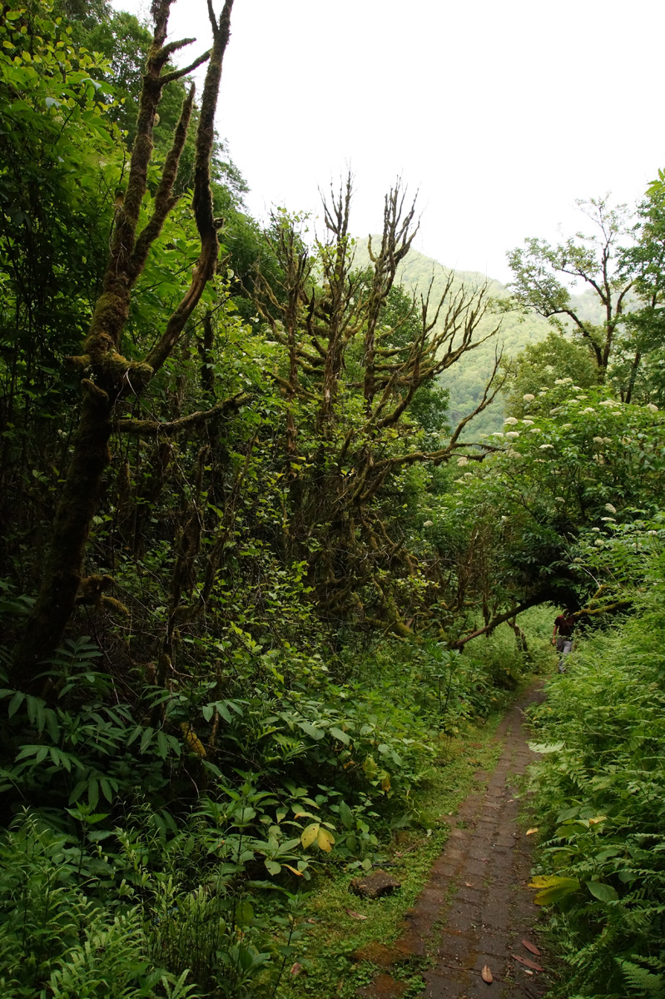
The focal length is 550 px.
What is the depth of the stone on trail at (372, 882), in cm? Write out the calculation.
Edges: (353, 892), (394, 877)
Actual span ~ 26.7 cm
Span in pixels = sqrt((394 - 353)**2 + (892 - 877)**2) = 44 px
Distance = focal length * actual span / span in pixels = 550 * 26.7 / 44 = 333.8 cm
